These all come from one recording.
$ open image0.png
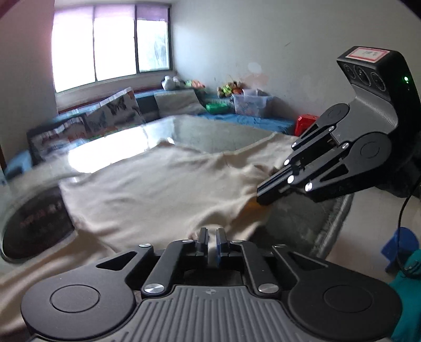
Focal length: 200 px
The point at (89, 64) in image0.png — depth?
6ft.

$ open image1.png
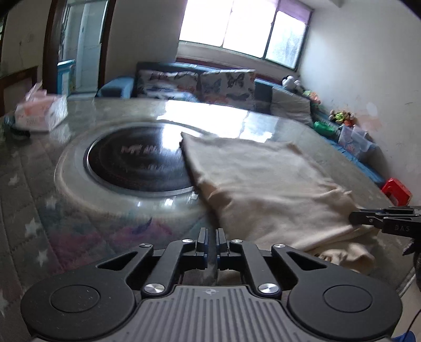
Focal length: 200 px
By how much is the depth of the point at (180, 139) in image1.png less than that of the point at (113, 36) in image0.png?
5ft.

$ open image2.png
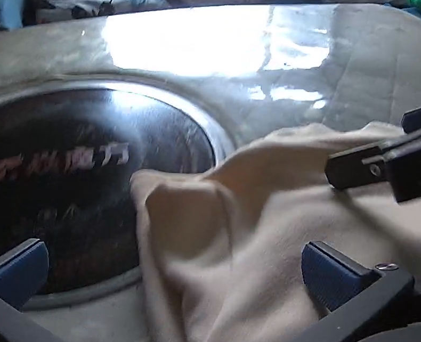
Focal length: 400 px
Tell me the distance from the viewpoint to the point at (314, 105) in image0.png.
6ft.

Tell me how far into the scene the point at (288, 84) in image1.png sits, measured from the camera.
7ft.

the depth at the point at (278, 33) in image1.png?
8ft.

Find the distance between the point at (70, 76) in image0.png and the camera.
6ft.

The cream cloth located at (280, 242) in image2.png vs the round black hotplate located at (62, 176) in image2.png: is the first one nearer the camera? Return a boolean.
True

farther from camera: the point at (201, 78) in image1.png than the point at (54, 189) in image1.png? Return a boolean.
True

